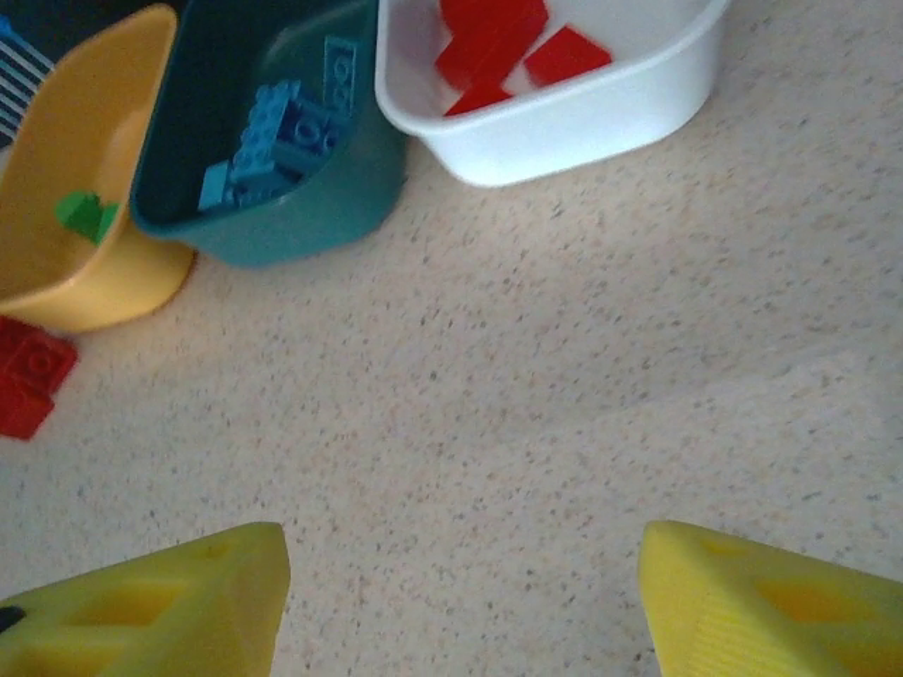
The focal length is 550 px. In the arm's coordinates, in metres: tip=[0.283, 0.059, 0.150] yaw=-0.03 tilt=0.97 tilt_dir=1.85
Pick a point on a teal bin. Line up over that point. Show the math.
Teal bin: pixel (236, 45)
Spot straight below the gripper: (610, 578)
Offset right in the picture ≈ -0.224 m
Offset up in the picture ≈ 0.375 m
Picture right, in the arm's axes = (cos(yaw), sin(yaw)) = (cos(-0.03), sin(-0.03)) = (1.000, -0.030)
Picture up, in the arm's axes = (-sin(yaw), cos(yaw)) = (0.030, 1.000)
Move = offset right * picture right + offset up * picture up = -0.224 * (1.000, -0.030) + 0.375 * (0.030, 1.000) = (-0.213, 0.382) m
New position = tip + move = (0.283, 0.059) + (-0.213, 0.382) = (0.070, 0.441) m
Length of the move = sqrt((-0.213)^2 + 0.382^2) = 0.437 m
Already lined up (within 0.02 m)? 0.437 >= 0.02, so no
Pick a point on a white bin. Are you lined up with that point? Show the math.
White bin: pixel (615, 109)
Spot straight below the gripper: (610, 578)
Offset right in the picture ≈ 0.034 m
Offset up in the picture ≈ 0.181 m
Picture right, in the arm's axes = (cos(yaw), sin(yaw)) = (cos(-0.03), sin(-0.03)) = (1.000, -0.030)
Picture up, in the arm's axes = (-sin(yaw), cos(yaw)) = (0.030, 1.000)
Move = offset right * picture right + offset up * picture up = 0.034 * (1.000, -0.030) + 0.181 * (0.030, 1.000) = (0.039, 0.180) m
New position = tip + move = (0.283, 0.059) + (0.039, 0.180) = (0.322, 0.239) m
Length of the move = sqrt(0.039^2 + 0.180^2) = 0.184 m
Lined up (within 0.02 m)? 0.184 >= 0.02, so no
